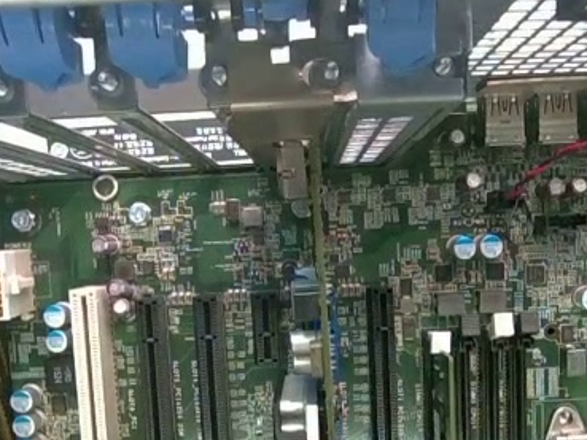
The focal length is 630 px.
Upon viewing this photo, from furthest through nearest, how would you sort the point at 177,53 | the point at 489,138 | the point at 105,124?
the point at 489,138, the point at 105,124, the point at 177,53

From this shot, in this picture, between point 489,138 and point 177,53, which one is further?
point 489,138

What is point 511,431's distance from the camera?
219 mm

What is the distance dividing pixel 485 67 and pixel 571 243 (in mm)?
82

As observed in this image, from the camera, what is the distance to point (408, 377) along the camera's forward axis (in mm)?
222

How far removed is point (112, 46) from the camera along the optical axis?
10.6 centimetres

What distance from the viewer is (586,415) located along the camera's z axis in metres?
0.220

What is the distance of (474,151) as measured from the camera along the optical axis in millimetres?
223

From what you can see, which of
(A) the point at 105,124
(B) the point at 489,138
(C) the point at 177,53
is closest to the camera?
(C) the point at 177,53

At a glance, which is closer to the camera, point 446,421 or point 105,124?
point 105,124

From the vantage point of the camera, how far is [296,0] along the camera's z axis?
4.21 inches

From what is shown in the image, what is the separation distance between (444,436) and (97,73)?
17.3 centimetres

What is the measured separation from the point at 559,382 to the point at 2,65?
0.203m

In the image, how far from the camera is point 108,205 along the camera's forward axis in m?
0.228

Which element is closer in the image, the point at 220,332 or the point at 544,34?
the point at 544,34

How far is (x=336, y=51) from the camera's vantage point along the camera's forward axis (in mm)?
115

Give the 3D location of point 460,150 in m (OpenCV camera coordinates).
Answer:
(0.059, -0.024, 0.223)

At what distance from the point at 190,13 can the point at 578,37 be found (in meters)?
0.096

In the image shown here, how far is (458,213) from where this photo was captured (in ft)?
0.735

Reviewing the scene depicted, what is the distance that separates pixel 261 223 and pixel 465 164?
0.247ft

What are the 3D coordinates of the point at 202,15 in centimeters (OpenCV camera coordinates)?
(-1.5, -3.5, 11.3)

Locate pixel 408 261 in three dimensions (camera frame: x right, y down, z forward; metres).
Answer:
(0.041, 0.015, 0.224)
